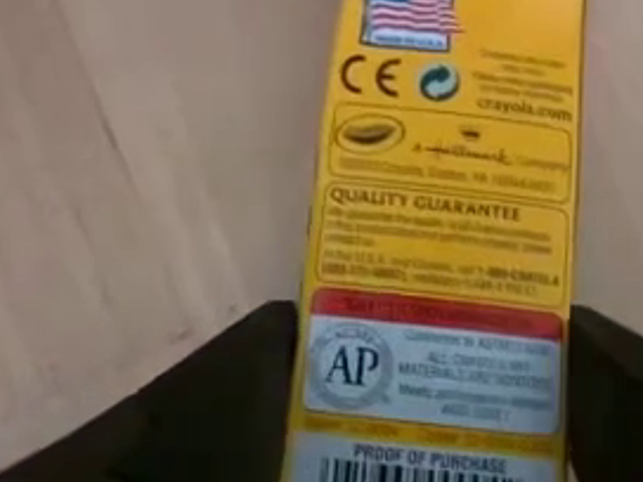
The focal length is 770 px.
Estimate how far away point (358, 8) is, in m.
0.11
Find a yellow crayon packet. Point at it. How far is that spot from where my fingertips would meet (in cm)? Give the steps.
Where the fingertips would meet: at (421, 338), depth ≈ 11.0 cm
Yellow crayon packet: at (447, 126), depth ≈ 10.7 cm
Forward = object depth − fingertip depth = 10.7 − 11.0 = -0.3 cm
Right of the fingertips ≈ 0.3 cm
Down from the fingertips ≈ -3.0 cm
Straight-line distance = √(forward² + right² + down²) = √((-0.3)² + 0.3² + (-3.0)²) = 3.0 cm
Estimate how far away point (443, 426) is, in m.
0.10
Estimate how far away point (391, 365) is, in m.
0.10
